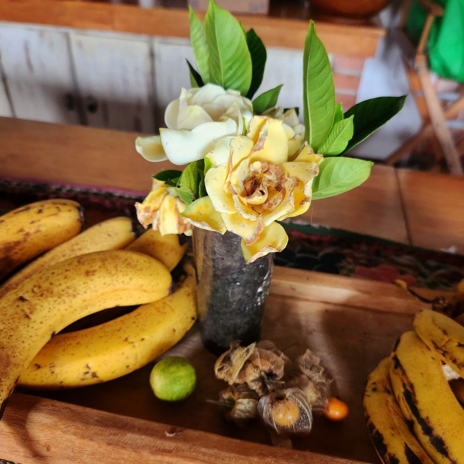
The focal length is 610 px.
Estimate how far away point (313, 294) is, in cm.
62.9
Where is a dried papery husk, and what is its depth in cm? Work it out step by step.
Pixel: (312, 380)
Edge pixels: (303, 354), (322, 410)
Size in the image = sqrt((322 - 303)^2 + (410 - 354)^2) = 59 px
Actual size ≈ 5.0 cm
Depth = focal length * actual size / size in the image = 610 * 5.0 / 59 = 51.7 cm
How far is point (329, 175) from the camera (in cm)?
44.9
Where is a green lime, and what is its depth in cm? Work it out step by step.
Pixel: (173, 378)
Edge pixels: (153, 389), (193, 367)
Size in the image = sqrt((193 - 153)^2 + (389 - 367)^2) = 46 px
Actual size ≈ 3.9 cm
Depth = focal length * actual size / size in the image = 610 * 3.9 / 46 = 51.7 cm
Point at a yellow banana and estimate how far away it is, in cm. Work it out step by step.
Pixel: (114, 344)
Edge pixels: (21, 384), (195, 306)
Size in the image = sqrt((195 - 21)^2 + (384 - 306)^2) = 191 px
Actual size ≈ 16.3 cm
Depth = focal length * actual size / size in the image = 610 * 16.3 / 191 = 52.1 cm
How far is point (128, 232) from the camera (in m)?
0.621
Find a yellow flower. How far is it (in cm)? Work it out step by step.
Pixel: (255, 187)
Edge pixels: (232, 231), (289, 127)
Size in the image = sqrt((289 - 232)^2 + (231 - 127)^2) = 119 px
Actual size ≈ 8.4 cm
Depth = focal length * actual size / size in the image = 610 * 8.4 / 119 = 43.1 cm
